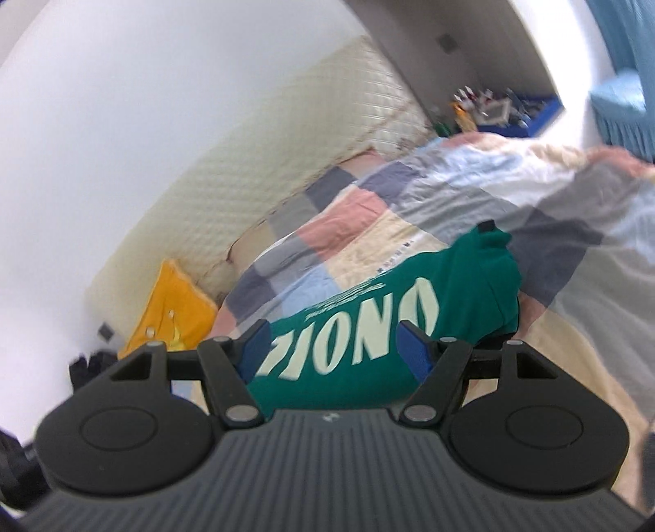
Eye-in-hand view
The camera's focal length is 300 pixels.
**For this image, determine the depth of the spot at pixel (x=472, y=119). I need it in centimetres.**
The depth is 109.7 cm.

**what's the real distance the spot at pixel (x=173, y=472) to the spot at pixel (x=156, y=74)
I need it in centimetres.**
About 145.3 cm.

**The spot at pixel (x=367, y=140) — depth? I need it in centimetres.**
I'd estimate 116.1 cm.

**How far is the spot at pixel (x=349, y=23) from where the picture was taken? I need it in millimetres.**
It's roughly 1078 mm from the lens.

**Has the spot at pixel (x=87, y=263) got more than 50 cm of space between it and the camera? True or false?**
true

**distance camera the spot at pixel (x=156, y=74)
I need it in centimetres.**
97.9 cm or so.

